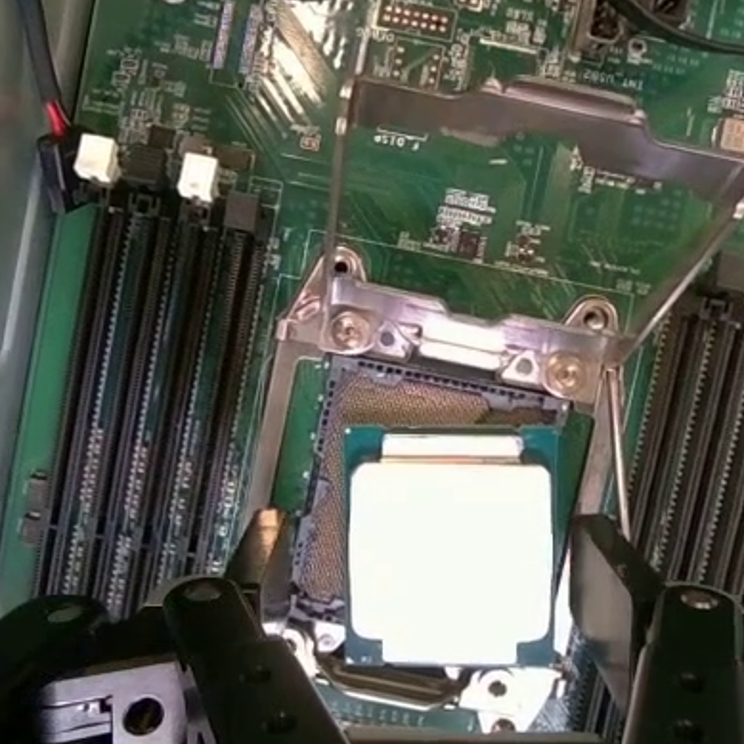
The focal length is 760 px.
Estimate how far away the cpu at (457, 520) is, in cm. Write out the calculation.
True size ≈ 5.1 cm
Opposite edges: (457, 431), (457, 666)
Apparent size = 666 - 431 = 235 px
Distance from the camera = focal length * true size / apparent size = 760 * 5.1 / 235 = 16.5 cm
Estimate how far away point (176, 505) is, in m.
0.164
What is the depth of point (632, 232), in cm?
16.1
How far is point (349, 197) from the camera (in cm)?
16.2
